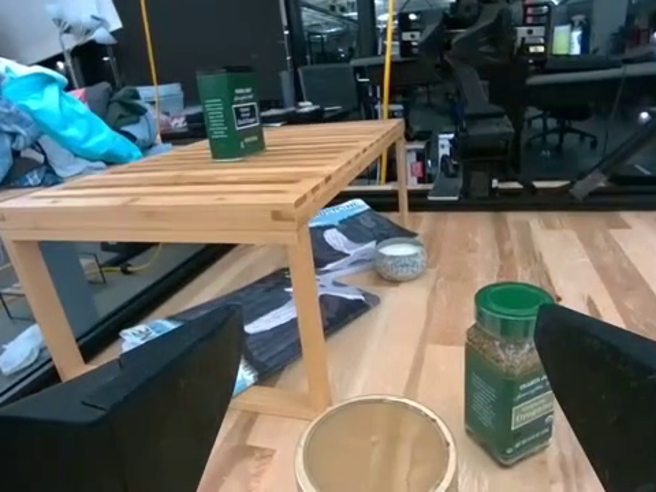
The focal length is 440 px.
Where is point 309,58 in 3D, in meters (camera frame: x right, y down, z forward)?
(-0.132, -1.372, 3.243)

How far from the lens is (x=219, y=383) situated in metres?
0.087

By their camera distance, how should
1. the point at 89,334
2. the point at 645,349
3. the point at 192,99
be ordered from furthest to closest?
the point at 192,99
the point at 89,334
the point at 645,349

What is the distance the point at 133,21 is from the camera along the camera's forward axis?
10.721ft

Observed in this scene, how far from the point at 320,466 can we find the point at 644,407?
126 millimetres

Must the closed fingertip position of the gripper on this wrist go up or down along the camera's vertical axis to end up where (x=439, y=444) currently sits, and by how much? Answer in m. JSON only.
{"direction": "down", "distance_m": 0.057}

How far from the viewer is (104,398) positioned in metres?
0.063

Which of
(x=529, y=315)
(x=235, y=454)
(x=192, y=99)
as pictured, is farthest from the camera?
(x=192, y=99)

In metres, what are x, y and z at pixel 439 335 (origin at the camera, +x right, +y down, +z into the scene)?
(0.105, 0.085, 0.412)

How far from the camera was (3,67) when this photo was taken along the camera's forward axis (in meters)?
1.166

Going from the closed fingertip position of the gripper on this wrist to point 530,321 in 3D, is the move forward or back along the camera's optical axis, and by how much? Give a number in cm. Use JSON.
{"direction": "forward", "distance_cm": 11.3}

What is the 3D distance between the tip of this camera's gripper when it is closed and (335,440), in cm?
9.1

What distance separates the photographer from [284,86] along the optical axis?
2295 millimetres

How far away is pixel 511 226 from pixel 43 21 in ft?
12.833

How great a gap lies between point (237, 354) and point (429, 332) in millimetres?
345

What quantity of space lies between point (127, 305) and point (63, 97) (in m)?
0.950

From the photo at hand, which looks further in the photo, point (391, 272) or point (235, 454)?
point (391, 272)

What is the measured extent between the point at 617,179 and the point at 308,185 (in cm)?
62.5

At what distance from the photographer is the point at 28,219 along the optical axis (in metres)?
0.332

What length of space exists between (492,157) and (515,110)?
409 mm

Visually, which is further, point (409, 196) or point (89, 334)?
point (409, 196)

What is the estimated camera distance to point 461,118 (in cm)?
68.1

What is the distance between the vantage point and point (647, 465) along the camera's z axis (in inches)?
2.73

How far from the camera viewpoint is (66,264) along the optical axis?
1.530 m

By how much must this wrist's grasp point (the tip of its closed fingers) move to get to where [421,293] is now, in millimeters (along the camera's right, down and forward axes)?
(89, 33, 379)

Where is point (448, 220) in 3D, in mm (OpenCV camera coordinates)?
(192, -40, 692)

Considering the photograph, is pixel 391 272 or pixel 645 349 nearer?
pixel 645 349
